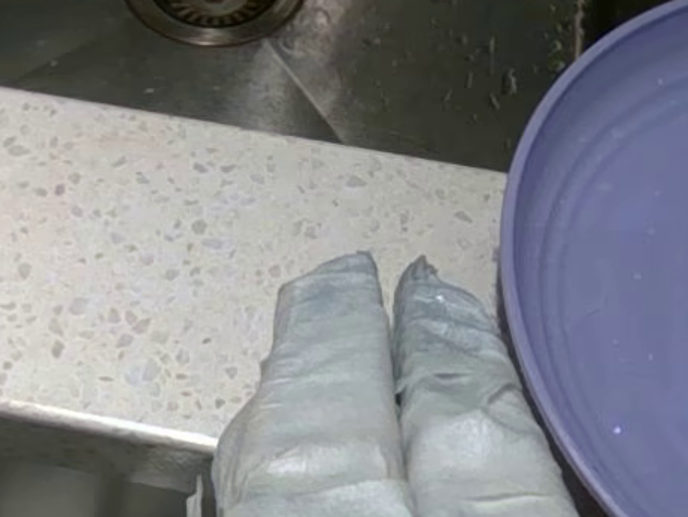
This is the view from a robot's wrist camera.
Find the real distance, not the image one, between the spot at x=624, y=138 and the spot at x=685, y=462. Roughly is fine.
Answer: Approximately 9 cm.
Find the real distance, not the image one, between the spot at x=666, y=41 and the spot at x=217, y=45. Roughly is fine.
Answer: Approximately 36 cm.
Find the real distance, not the image one, between the spot at x=442, y=233 and the spot at x=76, y=121. Roughly is fine.
Answer: Approximately 11 cm.
distance camera the spot at x=685, y=462
Roughly is fine.
Answer: 24 cm or so.
Which sits further from the lens, the spot at x=442, y=233 or the spot at x=217, y=45?
Answer: It's the spot at x=217, y=45.
